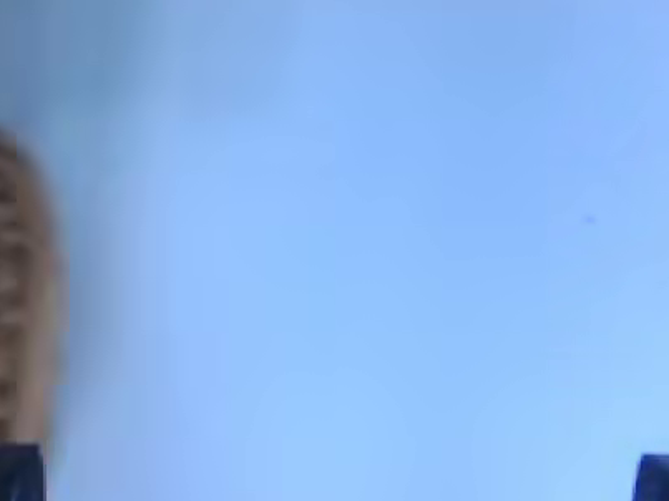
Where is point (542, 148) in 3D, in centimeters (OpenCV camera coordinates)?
(6.8, -3.4, 28.0)

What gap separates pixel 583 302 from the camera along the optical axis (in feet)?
0.95

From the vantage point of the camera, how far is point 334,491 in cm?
29.1

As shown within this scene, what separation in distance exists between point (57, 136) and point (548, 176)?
160 millimetres

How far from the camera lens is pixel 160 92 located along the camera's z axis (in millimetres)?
268

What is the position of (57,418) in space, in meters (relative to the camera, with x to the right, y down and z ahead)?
(-0.093, 0.057, 0.280)

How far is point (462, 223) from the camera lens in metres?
0.28

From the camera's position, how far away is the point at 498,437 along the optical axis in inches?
11.60

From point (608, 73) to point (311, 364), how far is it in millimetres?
137

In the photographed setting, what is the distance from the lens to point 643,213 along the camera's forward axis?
0.939 feet

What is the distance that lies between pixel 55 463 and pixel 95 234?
3.13 inches

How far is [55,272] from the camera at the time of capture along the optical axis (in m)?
0.27

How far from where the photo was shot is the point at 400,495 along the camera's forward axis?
0.961ft

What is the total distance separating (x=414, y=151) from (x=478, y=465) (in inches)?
4.45

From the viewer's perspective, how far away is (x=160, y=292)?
27.7 cm

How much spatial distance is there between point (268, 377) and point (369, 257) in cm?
5.3

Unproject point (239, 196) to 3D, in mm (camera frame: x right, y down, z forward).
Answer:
(-31, -18, 275)
